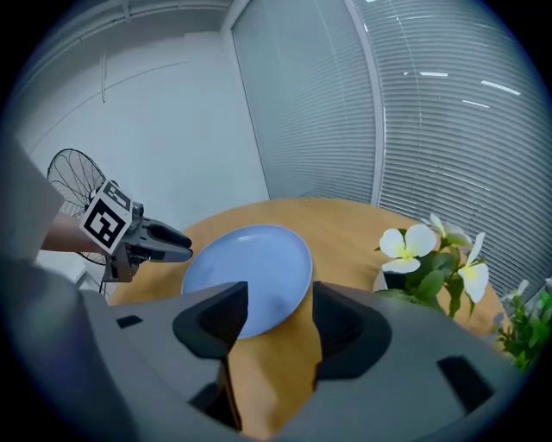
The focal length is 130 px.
- The spot at pixel (196, 152) — depth?
a. 979 mm
b. 494 mm
- a. 979 mm
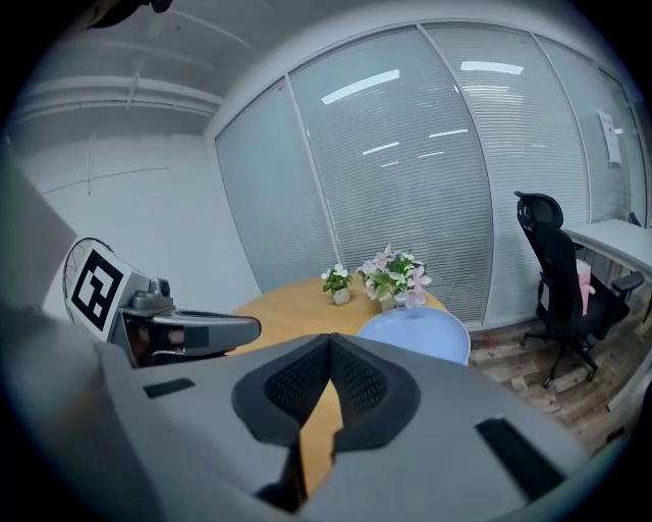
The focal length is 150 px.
- The spot at pixel (398, 170) — depth?
a. 813 mm
b. 505 mm
- a. 813 mm
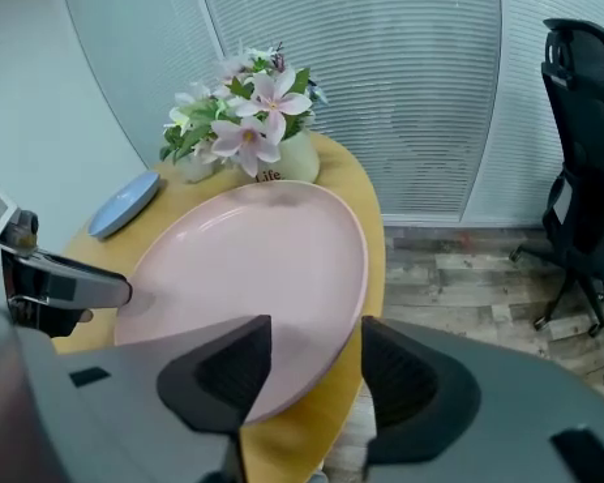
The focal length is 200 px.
- The spot at pixel (403, 154) — depth?
a. 7523 mm
b. 764 mm
c. 3509 mm
d. 1637 mm
- b. 764 mm
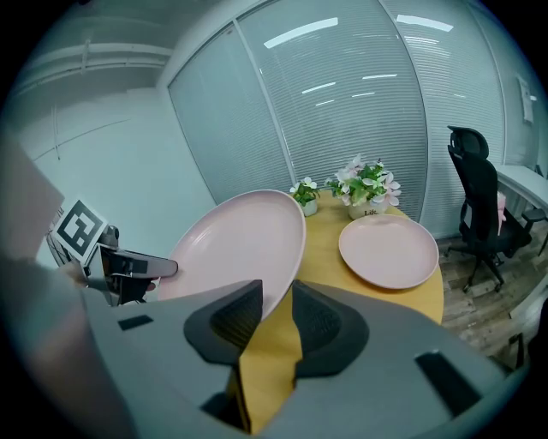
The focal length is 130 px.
- The spot at pixel (193, 268) — depth?
a. 382 mm
b. 90 mm
c. 185 mm
d. 789 mm
- c. 185 mm
